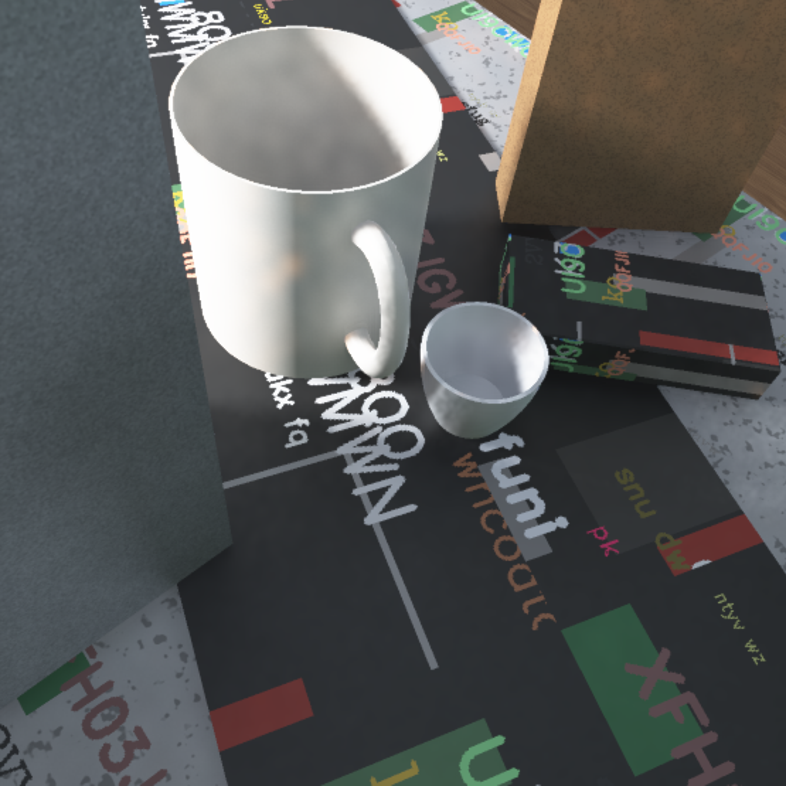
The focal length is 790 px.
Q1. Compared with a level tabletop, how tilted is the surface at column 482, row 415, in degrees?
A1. 82 deg

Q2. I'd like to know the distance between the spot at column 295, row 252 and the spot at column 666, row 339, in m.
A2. 0.16m

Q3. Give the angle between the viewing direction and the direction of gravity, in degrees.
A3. 35 deg

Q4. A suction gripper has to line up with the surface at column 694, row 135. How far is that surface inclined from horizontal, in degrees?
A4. 90 deg

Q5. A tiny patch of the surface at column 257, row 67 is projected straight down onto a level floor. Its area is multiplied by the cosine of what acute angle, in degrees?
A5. 90 deg

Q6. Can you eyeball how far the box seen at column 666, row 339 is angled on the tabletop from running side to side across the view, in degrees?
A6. 7 deg

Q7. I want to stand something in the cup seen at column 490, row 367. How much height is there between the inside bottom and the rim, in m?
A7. 0.03m

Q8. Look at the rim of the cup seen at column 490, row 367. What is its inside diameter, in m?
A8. 0.04m

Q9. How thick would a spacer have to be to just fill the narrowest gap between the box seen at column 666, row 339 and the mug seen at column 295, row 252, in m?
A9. 0.04m

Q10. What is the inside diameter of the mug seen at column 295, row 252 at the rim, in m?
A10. 0.09m

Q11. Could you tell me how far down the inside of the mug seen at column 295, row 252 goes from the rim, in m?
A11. 0.09m

